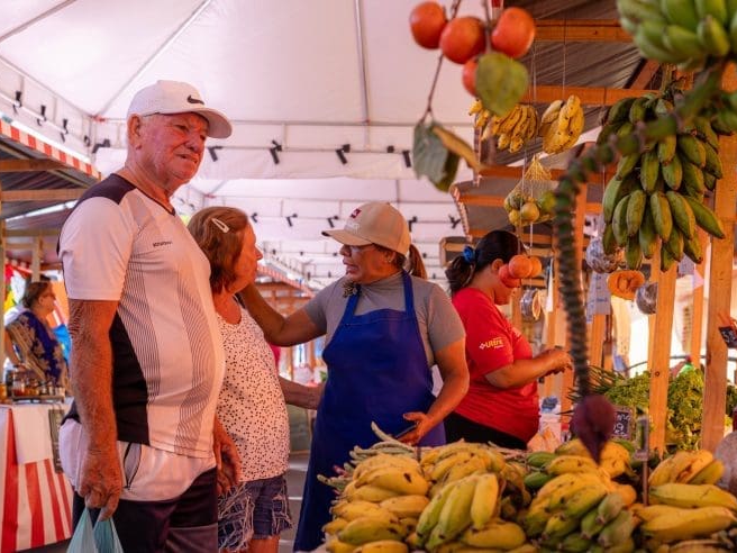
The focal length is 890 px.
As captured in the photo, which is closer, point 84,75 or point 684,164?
point 684,164

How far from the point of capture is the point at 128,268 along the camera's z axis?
2.54 m

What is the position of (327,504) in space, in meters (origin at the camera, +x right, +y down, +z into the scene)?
(-0.16, 0.88, 3.43)

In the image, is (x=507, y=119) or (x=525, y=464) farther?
(x=507, y=119)

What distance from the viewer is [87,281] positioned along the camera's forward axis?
243 cm

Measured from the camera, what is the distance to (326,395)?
11.6 ft

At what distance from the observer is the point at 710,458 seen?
74.6 inches

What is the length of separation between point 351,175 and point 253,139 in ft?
3.12

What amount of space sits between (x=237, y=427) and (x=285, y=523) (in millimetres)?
448

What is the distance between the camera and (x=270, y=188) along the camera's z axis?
11.5 meters

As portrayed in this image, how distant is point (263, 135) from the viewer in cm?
812

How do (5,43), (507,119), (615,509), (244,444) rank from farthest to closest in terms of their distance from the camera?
(5,43)
(507,119)
(244,444)
(615,509)

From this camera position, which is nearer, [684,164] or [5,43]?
[684,164]

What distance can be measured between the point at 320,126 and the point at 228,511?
18.0ft

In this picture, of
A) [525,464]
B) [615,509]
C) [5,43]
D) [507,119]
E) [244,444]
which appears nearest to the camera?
[615,509]

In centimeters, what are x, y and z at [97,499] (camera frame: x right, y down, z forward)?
(-73, 60, 239)

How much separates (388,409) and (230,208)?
0.99 m

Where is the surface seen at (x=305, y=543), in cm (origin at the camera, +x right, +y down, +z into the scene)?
(-25, 104, 344)

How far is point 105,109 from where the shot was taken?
762 centimetres

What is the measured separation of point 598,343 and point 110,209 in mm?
3578

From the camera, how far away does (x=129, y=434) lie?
2.50 meters

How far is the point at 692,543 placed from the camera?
5.40 feet

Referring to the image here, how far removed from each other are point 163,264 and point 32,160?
3.74 m
